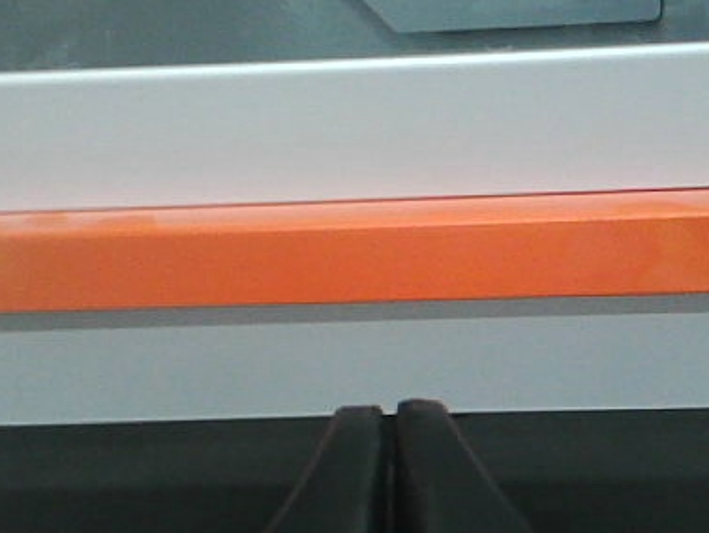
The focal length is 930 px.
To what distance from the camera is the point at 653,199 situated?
237 mm

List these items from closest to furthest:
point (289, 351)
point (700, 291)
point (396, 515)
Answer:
point (396, 515) < point (700, 291) < point (289, 351)

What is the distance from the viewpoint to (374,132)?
0.246m

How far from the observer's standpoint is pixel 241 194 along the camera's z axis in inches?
10.05

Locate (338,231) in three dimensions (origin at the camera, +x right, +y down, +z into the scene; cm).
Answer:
(-0.4, -0.9, 23.3)

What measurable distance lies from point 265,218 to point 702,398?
0.129 metres

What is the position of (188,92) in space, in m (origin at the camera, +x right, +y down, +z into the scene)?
(-0.044, -0.046, 0.245)

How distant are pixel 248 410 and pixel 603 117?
0.126 metres

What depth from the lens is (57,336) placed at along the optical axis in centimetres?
26.0

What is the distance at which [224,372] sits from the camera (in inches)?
10.28

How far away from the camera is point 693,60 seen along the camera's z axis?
0.230 meters

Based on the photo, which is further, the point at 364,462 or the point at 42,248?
the point at 42,248

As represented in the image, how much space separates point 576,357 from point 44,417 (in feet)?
0.497

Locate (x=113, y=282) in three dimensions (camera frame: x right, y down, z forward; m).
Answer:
(-0.062, 0.004, 0.240)

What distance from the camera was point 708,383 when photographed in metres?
0.251

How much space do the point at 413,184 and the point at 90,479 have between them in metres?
0.201

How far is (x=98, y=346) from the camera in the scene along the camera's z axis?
26.0 cm

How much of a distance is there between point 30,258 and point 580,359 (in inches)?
5.81

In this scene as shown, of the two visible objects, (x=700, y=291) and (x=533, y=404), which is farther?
(x=533, y=404)

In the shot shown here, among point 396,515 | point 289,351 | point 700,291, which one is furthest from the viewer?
point 289,351

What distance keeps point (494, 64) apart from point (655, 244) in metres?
0.061

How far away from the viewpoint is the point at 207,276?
23.8cm

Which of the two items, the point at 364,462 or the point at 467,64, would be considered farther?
the point at 467,64
